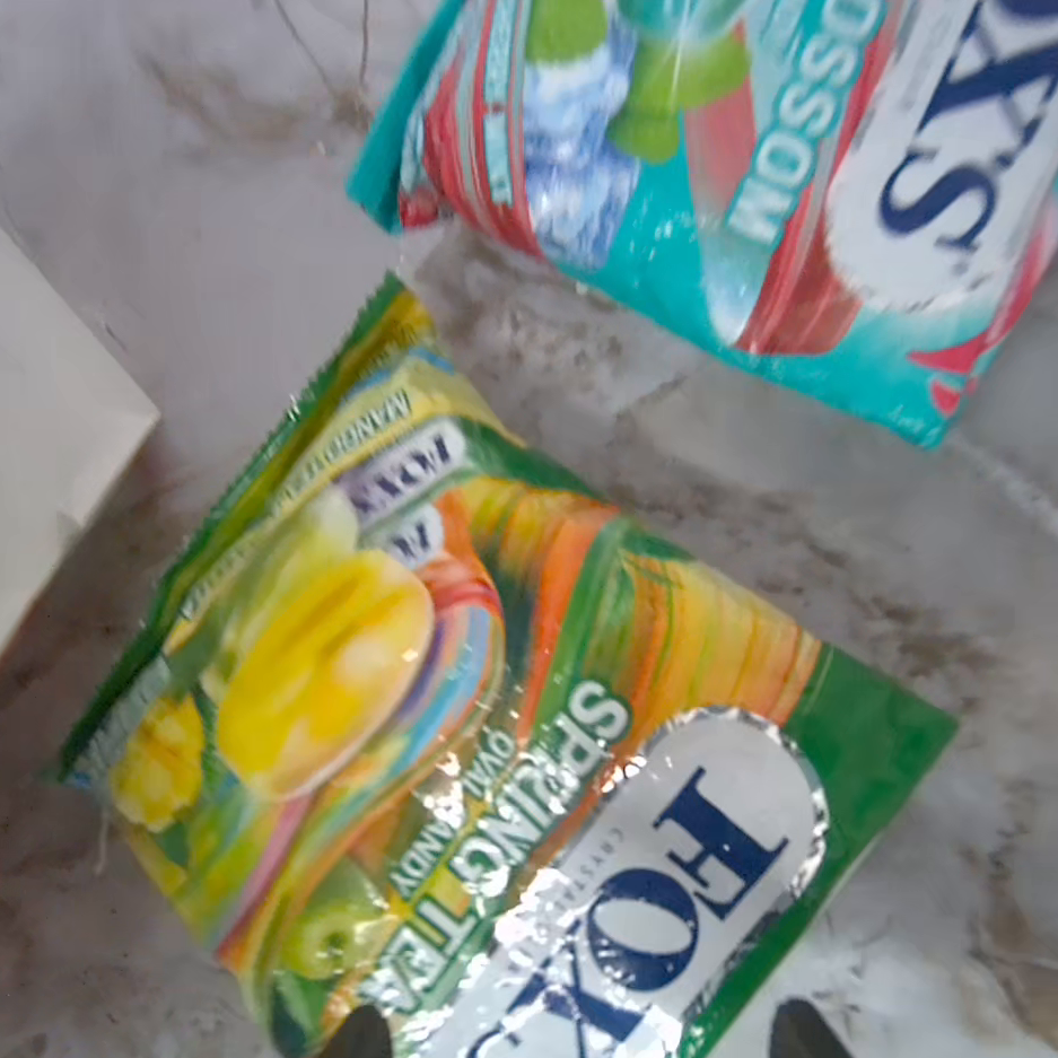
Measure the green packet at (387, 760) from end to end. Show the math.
Real size ≈ 14.6 cm
Opposite edges: (163, 584), (725, 1026)
Apparent size = √((725 - 163)² + (1026 - 584)²) = 715 px
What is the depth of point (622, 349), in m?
0.178
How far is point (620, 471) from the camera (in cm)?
17.3
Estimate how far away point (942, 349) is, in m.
0.132
